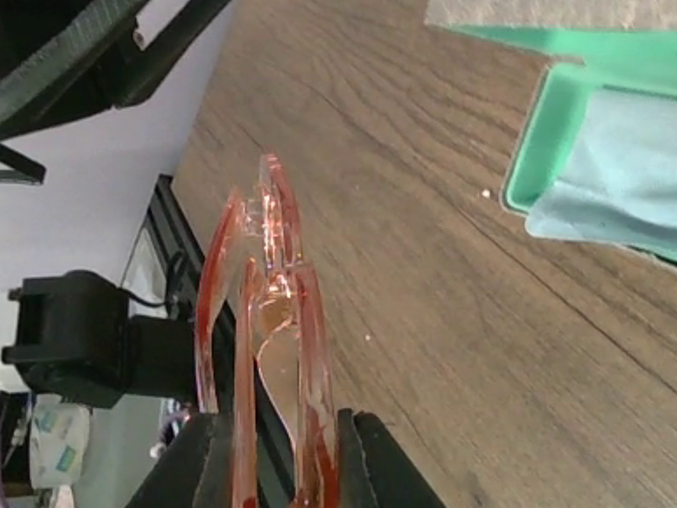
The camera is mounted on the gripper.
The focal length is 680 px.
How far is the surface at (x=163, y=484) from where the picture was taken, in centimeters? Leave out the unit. 7.1
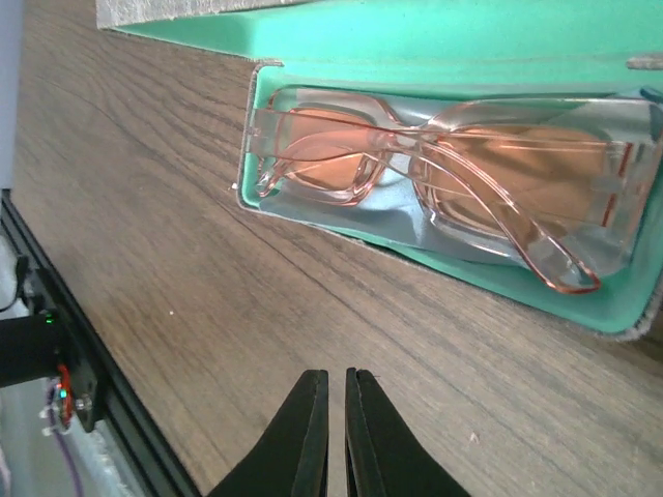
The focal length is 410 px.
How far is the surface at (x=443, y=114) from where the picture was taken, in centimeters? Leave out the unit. 14.1
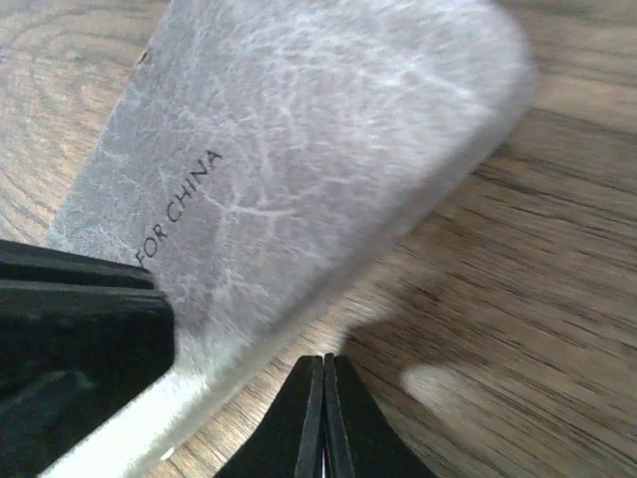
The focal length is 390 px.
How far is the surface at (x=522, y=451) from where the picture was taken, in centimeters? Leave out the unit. 7.9
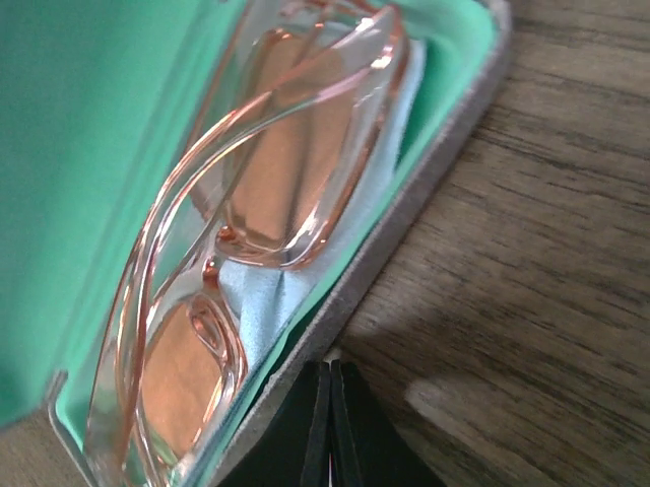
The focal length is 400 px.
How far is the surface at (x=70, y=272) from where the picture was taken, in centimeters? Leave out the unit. 15.9
